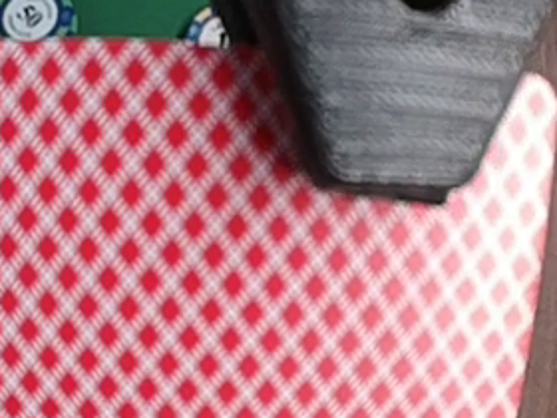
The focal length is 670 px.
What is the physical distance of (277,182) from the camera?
65 mm

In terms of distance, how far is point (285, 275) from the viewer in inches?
2.61

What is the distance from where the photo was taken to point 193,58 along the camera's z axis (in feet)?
0.203

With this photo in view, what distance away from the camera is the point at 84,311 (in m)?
0.065

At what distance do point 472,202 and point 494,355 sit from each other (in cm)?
1.7

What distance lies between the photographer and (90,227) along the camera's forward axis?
0.064m

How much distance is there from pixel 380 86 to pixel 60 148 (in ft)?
0.102

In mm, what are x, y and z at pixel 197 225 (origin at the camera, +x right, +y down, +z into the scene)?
(-8, 2, 65)

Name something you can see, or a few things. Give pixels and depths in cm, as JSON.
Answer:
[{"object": "deck", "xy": [205, 405], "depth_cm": 6.7}]

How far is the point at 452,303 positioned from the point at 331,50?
0.104ft

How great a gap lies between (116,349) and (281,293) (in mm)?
18

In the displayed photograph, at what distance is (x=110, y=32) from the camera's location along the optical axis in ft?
0.994

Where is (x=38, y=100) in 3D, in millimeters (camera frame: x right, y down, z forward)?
(-23, -11, 61)

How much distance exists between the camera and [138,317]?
0.065 m

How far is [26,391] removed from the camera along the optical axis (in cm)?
6.5
